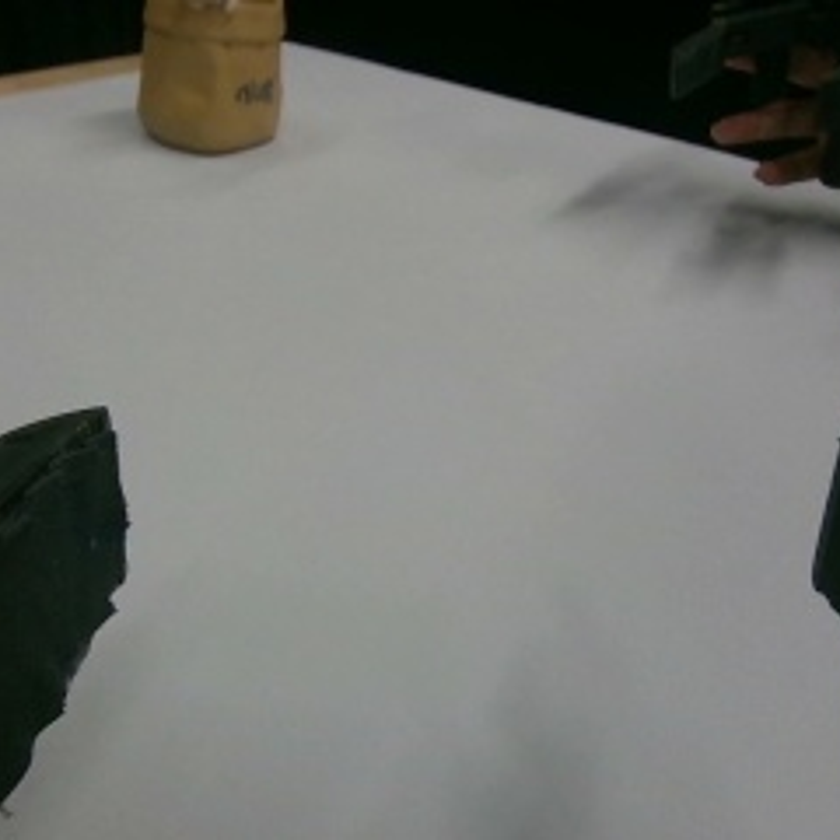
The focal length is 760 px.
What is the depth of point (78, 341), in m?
0.26
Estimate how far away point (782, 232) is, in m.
0.46
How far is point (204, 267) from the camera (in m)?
0.32
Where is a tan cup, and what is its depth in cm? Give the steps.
Position in the image: (211, 43)
Opposite edges: (141, 77), (278, 77)
Apparent size = 278 - 141 = 137 px
Actual size ≈ 7.5 cm
Distance from the camera = focal length × actual size / apparent size = 760 × 7.5 / 137 = 41.6 cm
